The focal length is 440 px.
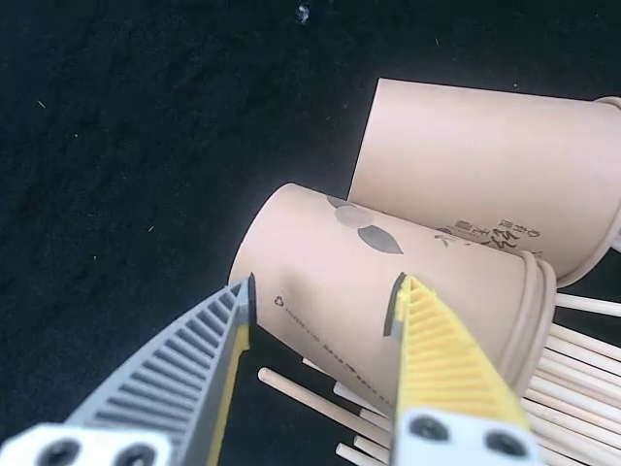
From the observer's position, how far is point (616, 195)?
0.479 feet

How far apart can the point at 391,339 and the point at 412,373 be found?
1.26 inches

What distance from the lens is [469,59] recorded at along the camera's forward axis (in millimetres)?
224

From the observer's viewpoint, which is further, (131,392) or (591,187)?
(591,187)

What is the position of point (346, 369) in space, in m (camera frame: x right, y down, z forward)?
(0.015, 0.044, 0.137)

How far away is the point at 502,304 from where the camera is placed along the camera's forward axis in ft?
0.42

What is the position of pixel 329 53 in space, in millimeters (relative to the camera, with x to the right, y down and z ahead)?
(15, -86, 221)

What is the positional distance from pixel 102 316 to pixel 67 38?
0.445ft

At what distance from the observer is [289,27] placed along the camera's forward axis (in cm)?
22.2

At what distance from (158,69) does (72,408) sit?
15.6cm

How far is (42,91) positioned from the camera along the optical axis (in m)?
0.21

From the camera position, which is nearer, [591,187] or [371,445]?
[591,187]

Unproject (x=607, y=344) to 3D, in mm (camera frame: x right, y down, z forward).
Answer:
(137, 52, 197)

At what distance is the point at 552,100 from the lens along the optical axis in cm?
16.5

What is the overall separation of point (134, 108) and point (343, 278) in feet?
0.45

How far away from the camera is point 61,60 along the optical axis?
21.3 cm

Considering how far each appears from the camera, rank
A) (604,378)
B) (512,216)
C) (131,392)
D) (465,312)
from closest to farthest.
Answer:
(131,392) < (465,312) < (512,216) < (604,378)

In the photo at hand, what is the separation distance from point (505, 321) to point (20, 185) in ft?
0.67

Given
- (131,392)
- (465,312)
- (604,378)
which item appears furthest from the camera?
(604,378)

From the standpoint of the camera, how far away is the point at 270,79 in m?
0.22

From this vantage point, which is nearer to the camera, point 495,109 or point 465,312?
point 465,312

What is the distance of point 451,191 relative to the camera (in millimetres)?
158

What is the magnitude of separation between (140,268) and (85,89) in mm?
90
